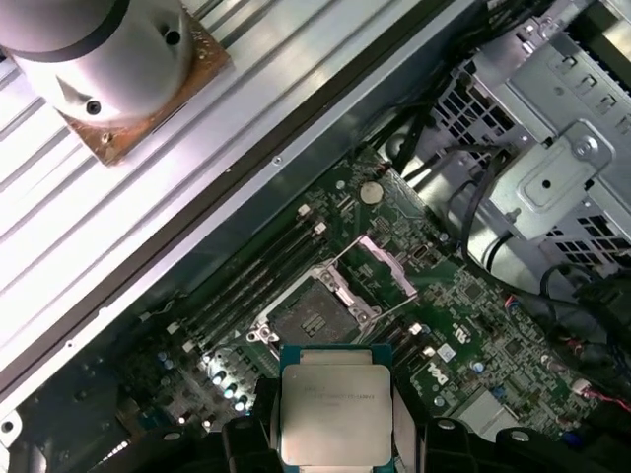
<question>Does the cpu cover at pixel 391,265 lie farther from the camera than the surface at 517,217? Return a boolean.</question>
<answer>True</answer>
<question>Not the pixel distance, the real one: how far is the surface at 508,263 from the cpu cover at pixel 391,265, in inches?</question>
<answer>Around 4.3 in.</answer>
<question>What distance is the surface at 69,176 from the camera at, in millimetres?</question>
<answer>About 370 mm from the camera.</answer>
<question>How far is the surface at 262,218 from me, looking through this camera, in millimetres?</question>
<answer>I'd say 319 mm.</answer>
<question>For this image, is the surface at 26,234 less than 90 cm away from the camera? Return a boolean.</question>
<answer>True</answer>
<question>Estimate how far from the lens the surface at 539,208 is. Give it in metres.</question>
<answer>Maybe 0.260 m.</answer>
